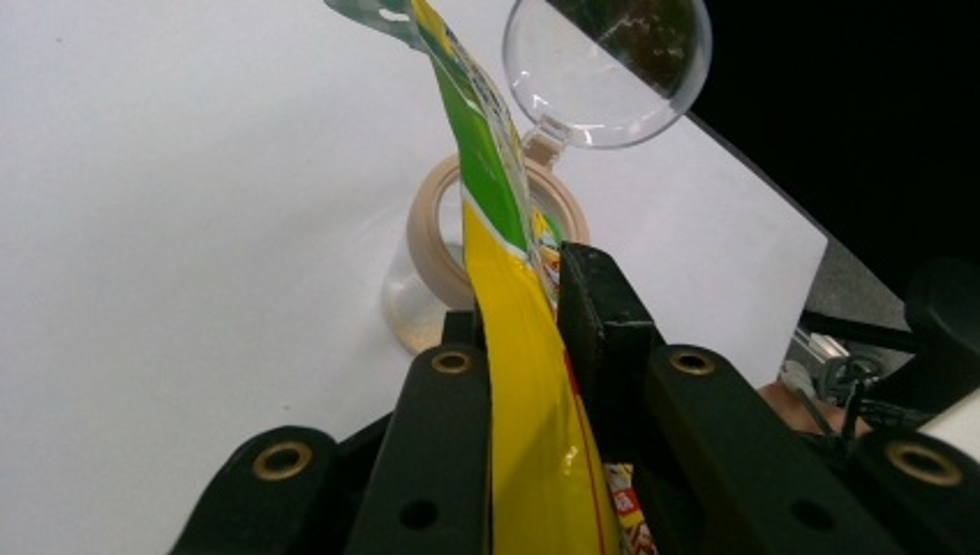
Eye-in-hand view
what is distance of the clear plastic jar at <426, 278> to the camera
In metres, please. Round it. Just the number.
0.21
